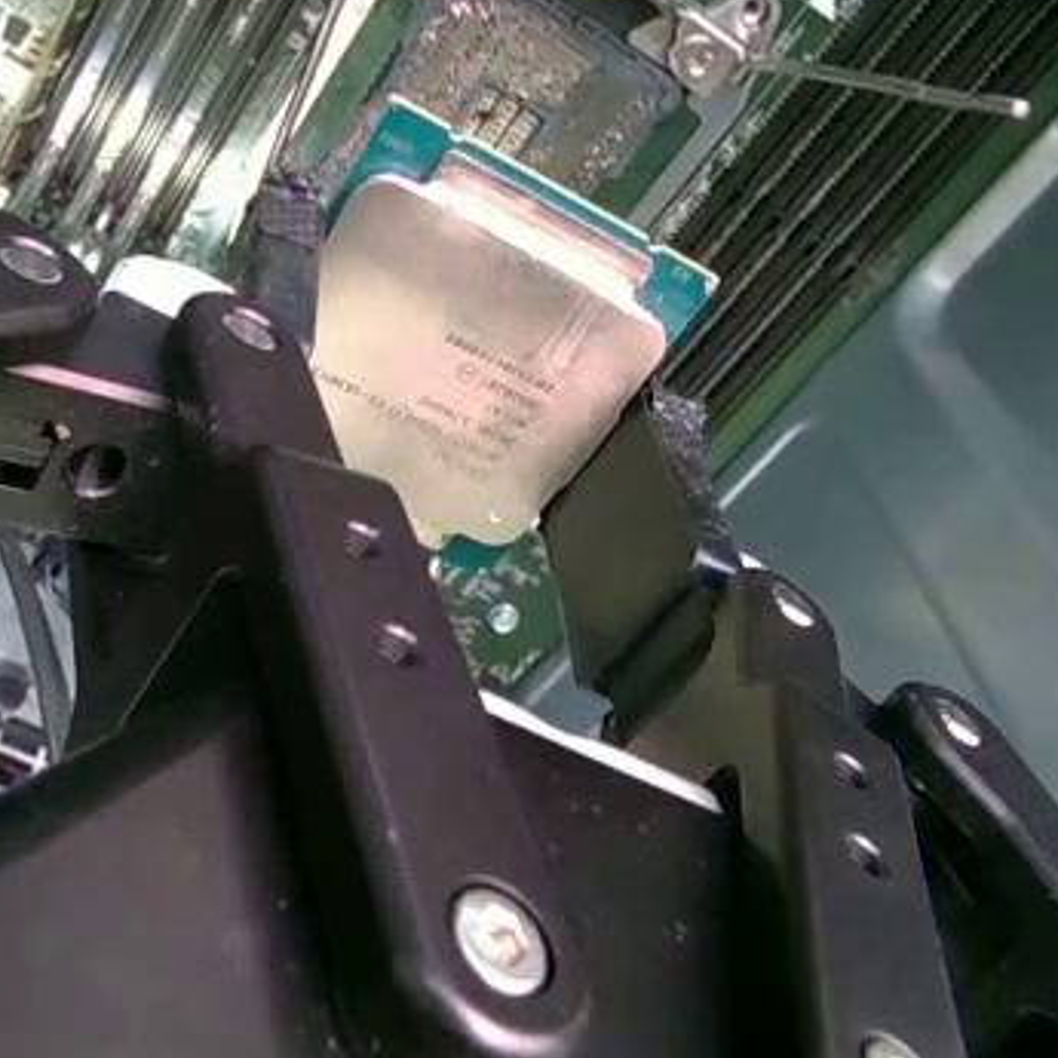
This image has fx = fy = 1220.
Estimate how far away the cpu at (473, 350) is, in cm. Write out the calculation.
Physical span ≈ 4.2 cm
Endpoints: (317, 261), (609, 429)
Span in the image = √((609 - 317)² + (429 - 261)²) = 337 px
Depth = focal length · physical span / span in the image = 1220 · 4.2 / 337 = 15.2 cm
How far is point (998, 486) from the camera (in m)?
0.209
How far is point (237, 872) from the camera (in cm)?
6.6
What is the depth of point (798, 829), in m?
0.084
